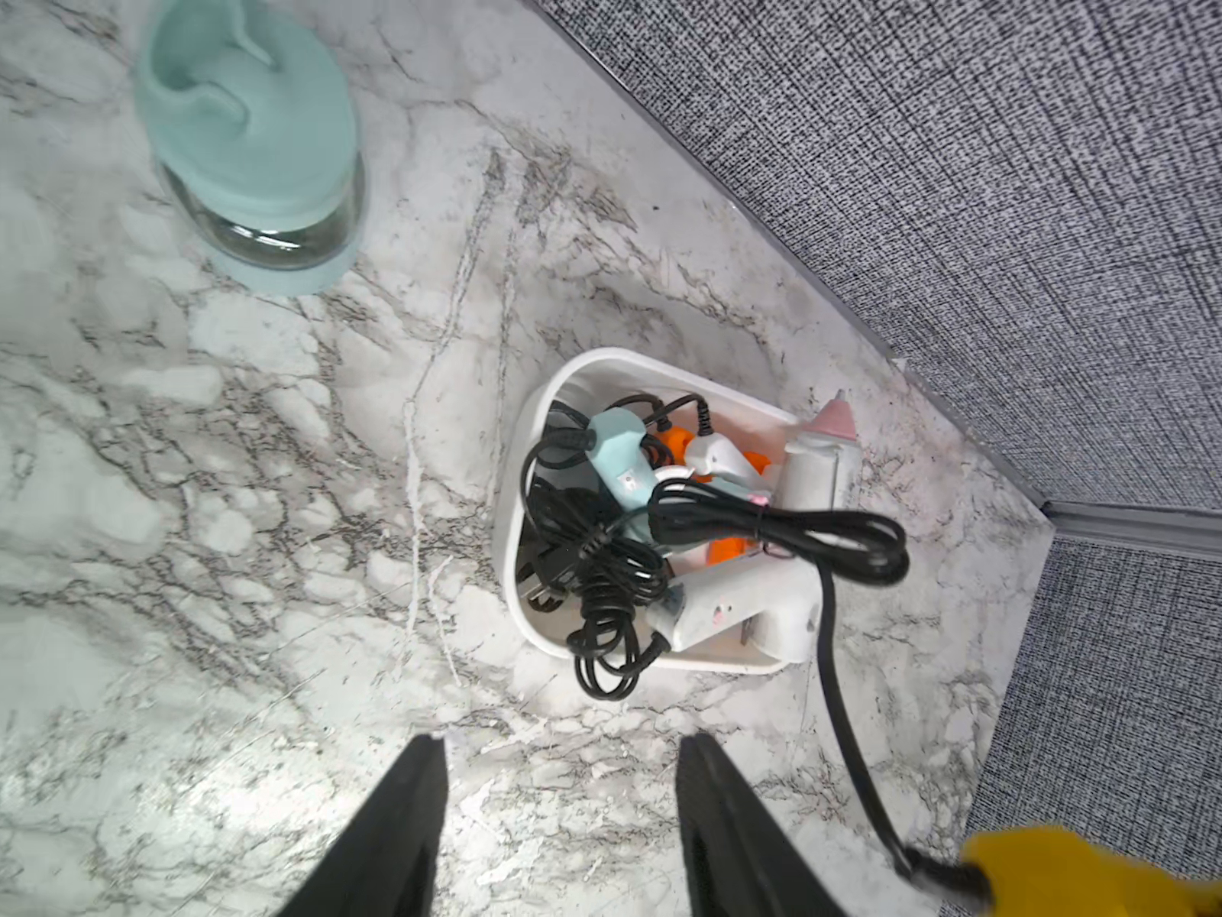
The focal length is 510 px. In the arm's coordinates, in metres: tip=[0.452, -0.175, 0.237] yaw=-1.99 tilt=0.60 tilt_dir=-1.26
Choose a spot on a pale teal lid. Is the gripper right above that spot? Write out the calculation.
Pale teal lid: pixel (244, 106)
Going straight down, the gripper lands at: (377, 530)
Offset right in the image ≈ -0.051 m
Offset up in the image ≈ 0.152 m
Image right, in the arm's axes = (cos(yaw), sin(yaw)) = (cos(-1.99), sin(-1.99)) = (-0.407, -0.913)
Image up, in the arm's axes = (-sin(yaw), cos(yaw)) = (0.913, -0.407)
Move = offset right × image right + offset up × image up = -0.051 × (-0.407, -0.913) + 0.152 × (0.913, -0.407) = (0.160, -0.015) m
Target = tip + move = (0.452, -0.175) + (0.160, -0.015) = (0.612, -0.190) m
Distance to move = √(0.160² + (-0.015)²) = 0.161 m
Lined up (within 0.02 m)? 0.161 ≥ 0.02, so no
